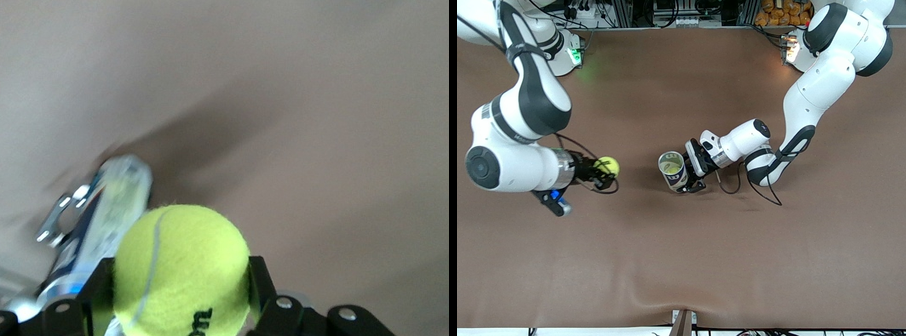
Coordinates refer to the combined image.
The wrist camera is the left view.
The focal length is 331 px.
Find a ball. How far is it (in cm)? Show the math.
Pixel: (181, 273)
Edge pixels: (113, 278), (248, 278)
Size in the image = 248 − 113 = 135 px
True size ≈ 5.6 cm
Depth = focal length × true size ÷ size in the image = 331 × 5.6 ÷ 135 = 13.7 cm
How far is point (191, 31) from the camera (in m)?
0.354
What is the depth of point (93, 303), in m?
0.120
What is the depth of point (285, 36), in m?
0.354
